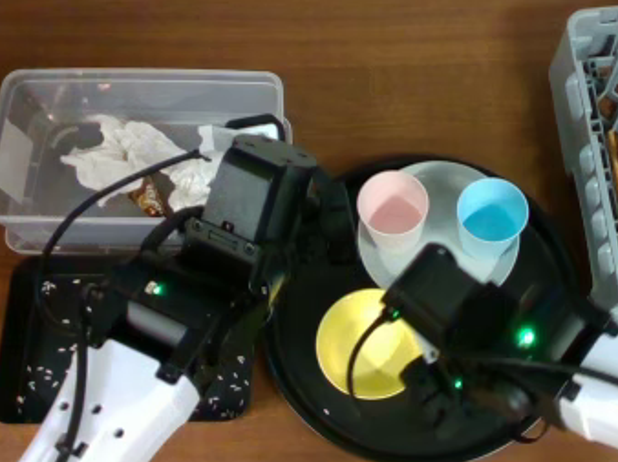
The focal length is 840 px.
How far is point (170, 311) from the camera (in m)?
0.470
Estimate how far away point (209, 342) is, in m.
0.469
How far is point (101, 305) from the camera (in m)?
0.470
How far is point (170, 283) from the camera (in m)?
0.478
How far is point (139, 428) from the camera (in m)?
0.443
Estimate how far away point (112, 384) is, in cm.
44.9
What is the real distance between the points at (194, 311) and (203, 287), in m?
0.016
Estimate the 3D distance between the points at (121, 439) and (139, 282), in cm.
8.9
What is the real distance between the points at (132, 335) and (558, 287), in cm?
25.8
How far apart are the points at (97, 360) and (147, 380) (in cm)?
3.0
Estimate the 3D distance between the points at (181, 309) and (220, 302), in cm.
2.1
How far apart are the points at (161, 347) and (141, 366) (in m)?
0.014
